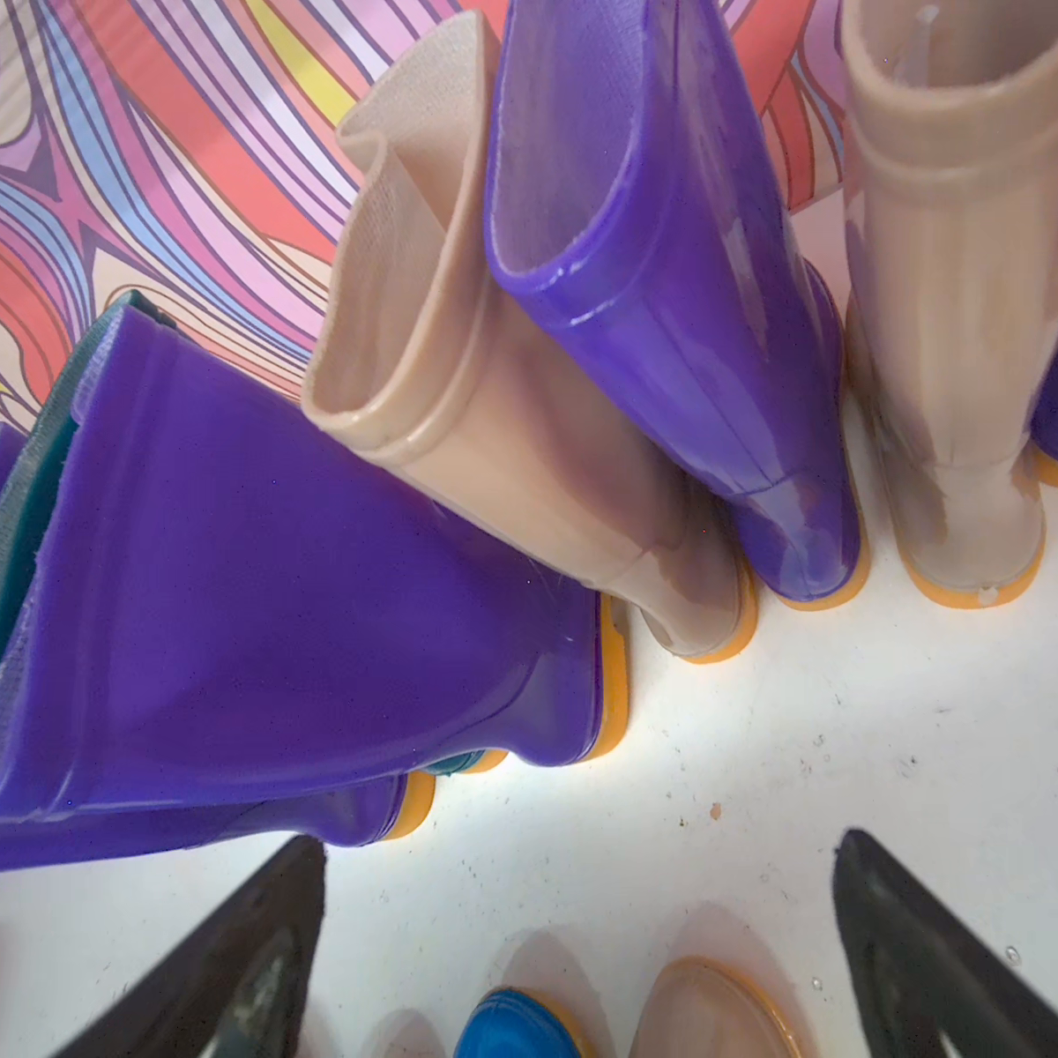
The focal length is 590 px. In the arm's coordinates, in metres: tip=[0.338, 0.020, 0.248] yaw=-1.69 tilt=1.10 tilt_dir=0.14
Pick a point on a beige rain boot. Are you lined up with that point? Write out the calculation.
Beige rain boot: pixel (937, 152)
Spot straight below the gripper: (814, 920)
Gap right in the picture ≈ 0.075 m
Gap up in the picture ≈ 0.088 m
Picture right, in the arm's axes = (cos(yaw), sin(yaw)) = (cos(-1.69), sin(-1.69)) = (-0.119, -0.993)
Picture up, in the arm's axes = (-sin(yaw), cos(yaw)) = (0.993, -0.119)
Move = gap right × picture right + gap up × picture up = 0.075 × (-0.119, -0.993) + 0.088 × (0.993, -0.119) = (0.078, -0.085) m
Target = tip + move = (0.338, 0.020) + (0.078, -0.085) = (0.416, -0.065) m
Length of the move = √(0.078² + (-0.085)²) = 0.115 m
Lined up (within 0.02 m)? 0.115 ≥ 0.02, so no
